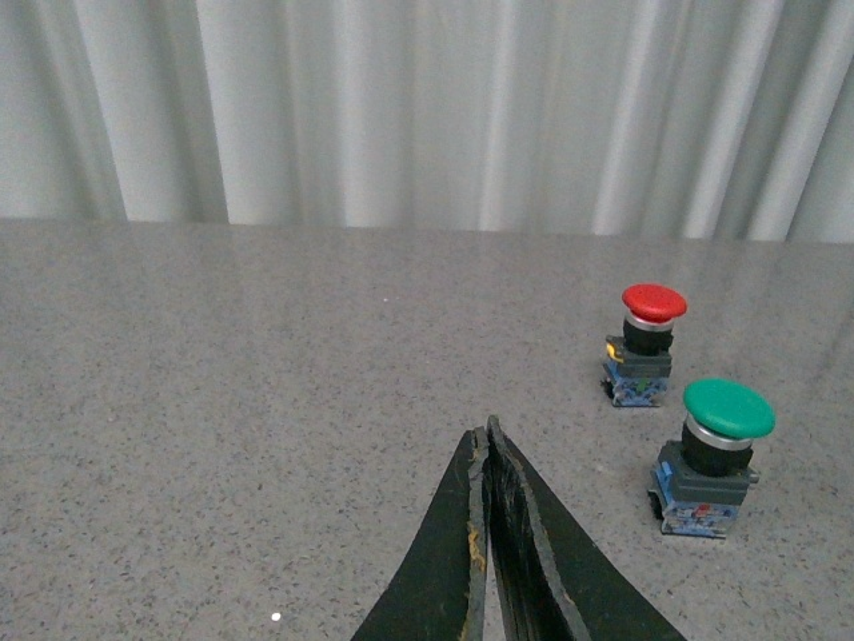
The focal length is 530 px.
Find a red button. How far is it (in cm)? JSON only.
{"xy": [650, 301], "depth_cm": 32.2}
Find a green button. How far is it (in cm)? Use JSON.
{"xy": [727, 407], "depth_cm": 23.3}
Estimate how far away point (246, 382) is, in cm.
36.9
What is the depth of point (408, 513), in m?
0.272
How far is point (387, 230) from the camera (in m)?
0.659
